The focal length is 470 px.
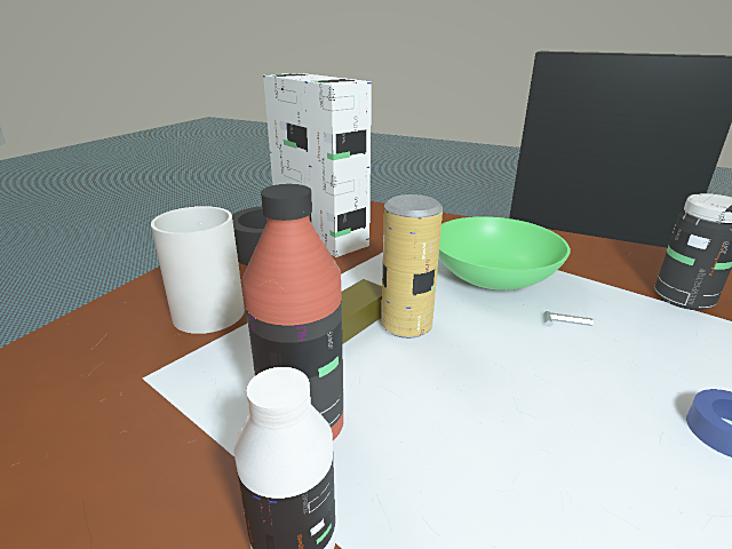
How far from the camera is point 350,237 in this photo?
2.072 feet

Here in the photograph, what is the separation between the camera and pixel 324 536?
25.6cm

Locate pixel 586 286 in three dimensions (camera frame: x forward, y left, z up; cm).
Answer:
(56.2, -26.6, -1.4)

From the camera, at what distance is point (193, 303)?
17.83 inches

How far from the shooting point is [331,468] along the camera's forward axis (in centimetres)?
24.4

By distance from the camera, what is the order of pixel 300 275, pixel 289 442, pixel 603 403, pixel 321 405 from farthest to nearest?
pixel 603 403, pixel 321 405, pixel 300 275, pixel 289 442

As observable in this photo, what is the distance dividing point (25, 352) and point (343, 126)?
1.329ft

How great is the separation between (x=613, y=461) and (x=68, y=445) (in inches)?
15.59

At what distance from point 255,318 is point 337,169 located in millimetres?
326

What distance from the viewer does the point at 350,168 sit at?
589 mm

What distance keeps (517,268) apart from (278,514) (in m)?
0.451

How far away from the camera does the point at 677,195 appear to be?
1.485m

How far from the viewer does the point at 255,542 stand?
0.825 feet

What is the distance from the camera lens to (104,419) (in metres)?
0.365

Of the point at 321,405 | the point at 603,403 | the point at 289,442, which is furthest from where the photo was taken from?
the point at 603,403

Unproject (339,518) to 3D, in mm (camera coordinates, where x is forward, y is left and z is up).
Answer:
(292, 17, -153)

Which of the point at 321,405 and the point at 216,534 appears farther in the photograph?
the point at 321,405

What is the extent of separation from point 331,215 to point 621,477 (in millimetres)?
421

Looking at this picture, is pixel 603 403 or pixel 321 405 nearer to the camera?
pixel 321 405

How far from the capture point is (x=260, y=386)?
22.6 cm

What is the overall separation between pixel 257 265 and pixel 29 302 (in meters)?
2.141

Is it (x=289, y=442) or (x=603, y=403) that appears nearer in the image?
(x=289, y=442)

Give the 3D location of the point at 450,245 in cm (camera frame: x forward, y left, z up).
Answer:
(61.0, -11.0, 3.8)
